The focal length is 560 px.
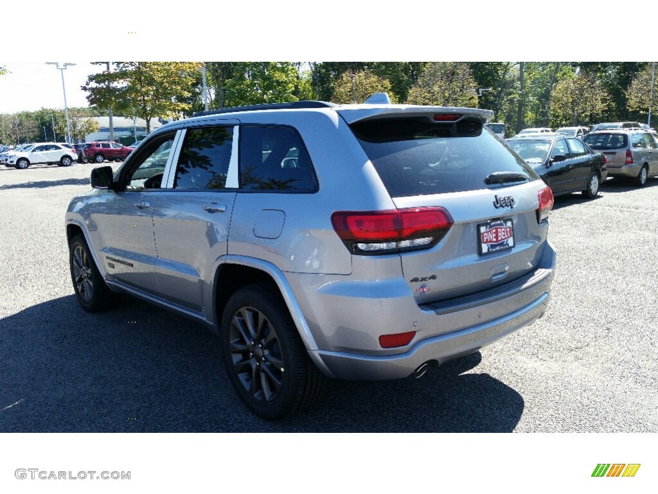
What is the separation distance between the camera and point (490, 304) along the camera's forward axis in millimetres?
3217

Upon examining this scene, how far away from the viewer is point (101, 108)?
92.2 feet

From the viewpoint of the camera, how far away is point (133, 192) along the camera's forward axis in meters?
4.74

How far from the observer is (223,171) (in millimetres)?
3826

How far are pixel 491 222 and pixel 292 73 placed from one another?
29639 mm

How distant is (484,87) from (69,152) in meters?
44.9

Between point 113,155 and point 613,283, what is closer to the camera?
point 613,283

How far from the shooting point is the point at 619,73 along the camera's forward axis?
61.5 m

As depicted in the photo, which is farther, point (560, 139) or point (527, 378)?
point (560, 139)

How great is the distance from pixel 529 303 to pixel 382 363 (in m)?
1.19

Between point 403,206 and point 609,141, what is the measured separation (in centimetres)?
1627

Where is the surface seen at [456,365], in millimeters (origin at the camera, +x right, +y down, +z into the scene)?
(969, 896, 4281)

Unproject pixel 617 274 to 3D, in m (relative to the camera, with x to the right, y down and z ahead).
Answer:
(3.41, 0.32, 6.67)

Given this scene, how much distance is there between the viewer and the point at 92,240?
5395mm

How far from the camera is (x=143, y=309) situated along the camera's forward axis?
19.0ft

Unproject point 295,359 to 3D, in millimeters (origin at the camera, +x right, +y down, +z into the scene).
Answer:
(-186, 633, 3164)

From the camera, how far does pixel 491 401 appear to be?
3.67m

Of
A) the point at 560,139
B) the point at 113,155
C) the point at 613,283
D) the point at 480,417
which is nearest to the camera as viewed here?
the point at 480,417

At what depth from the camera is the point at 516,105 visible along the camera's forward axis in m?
69.1

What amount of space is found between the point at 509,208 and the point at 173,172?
2.47m

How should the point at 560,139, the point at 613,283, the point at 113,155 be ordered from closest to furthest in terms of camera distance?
the point at 613,283, the point at 560,139, the point at 113,155

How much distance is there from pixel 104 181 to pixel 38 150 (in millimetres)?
42602

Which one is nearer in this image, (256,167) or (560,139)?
(256,167)
